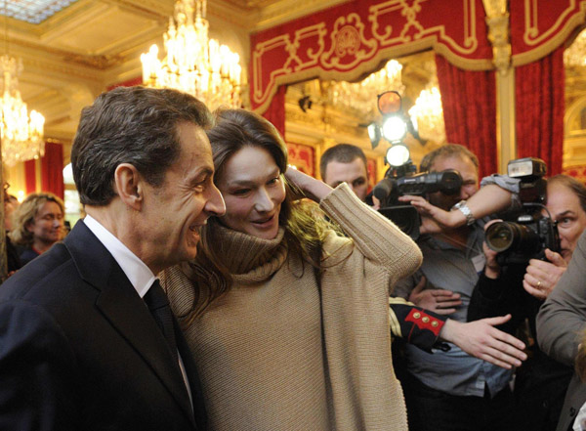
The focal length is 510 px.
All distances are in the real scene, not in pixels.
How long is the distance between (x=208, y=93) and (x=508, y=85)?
253 centimetres

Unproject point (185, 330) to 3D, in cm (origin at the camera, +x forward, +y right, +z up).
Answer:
(102, -22, -23)

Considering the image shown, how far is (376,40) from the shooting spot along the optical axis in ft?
15.7

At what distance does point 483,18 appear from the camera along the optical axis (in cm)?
426

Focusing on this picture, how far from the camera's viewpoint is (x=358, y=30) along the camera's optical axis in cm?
490

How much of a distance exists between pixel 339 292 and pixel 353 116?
353 inches

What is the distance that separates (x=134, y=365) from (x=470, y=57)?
428 cm

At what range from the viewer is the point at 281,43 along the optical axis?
17.8 feet

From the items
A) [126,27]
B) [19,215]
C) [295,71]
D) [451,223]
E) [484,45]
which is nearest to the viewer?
[451,223]

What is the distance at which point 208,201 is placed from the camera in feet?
2.99

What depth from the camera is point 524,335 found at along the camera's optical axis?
6.36 feet

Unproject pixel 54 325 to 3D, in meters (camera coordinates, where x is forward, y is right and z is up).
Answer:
(0.66, -0.31, -0.14)

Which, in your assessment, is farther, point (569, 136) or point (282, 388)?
point (569, 136)

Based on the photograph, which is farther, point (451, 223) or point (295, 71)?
point (295, 71)

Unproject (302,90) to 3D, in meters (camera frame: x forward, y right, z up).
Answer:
(8.51, 0.16, 2.09)

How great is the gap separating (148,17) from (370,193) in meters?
4.38

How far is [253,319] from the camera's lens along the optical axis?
1.05m

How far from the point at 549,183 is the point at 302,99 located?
676 cm

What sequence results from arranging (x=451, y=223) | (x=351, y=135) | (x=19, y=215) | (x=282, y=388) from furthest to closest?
(x=351, y=135)
(x=19, y=215)
(x=451, y=223)
(x=282, y=388)

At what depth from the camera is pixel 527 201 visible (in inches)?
64.2

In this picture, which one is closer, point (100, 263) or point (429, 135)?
point (100, 263)

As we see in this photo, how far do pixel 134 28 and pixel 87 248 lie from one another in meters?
6.36

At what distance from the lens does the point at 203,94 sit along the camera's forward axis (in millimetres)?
4375
